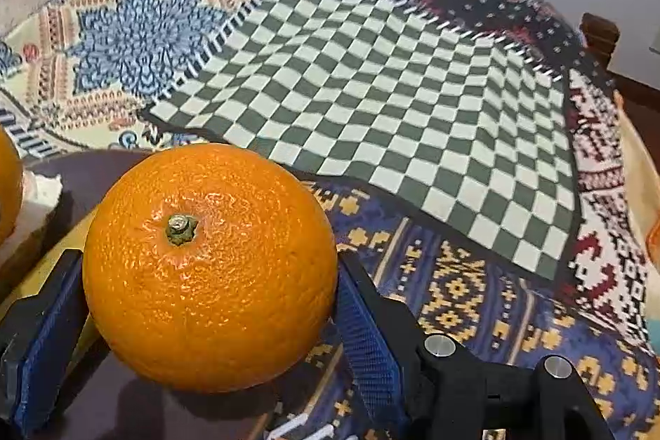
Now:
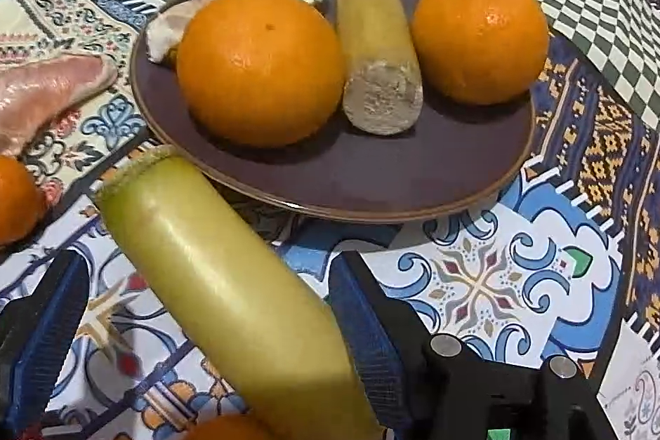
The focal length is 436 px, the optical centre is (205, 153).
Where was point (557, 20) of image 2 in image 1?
[379, 165]
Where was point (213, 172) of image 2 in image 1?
out of view
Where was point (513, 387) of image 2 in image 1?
on the gripper
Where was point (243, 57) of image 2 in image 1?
out of view
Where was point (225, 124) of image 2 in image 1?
out of view
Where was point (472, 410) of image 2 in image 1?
on the gripper
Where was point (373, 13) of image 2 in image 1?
hidden
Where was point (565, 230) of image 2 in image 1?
out of view
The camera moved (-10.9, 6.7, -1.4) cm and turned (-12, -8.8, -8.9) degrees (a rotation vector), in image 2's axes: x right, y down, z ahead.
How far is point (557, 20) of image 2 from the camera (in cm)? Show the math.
In image 1: (379, 165)
Lens distortion: too large to triangulate
Estimated depth ≈ 20.3 cm
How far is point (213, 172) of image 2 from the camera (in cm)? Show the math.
In image 1: out of view, so can't triangulate
Estimated depth ≈ 14.9 cm
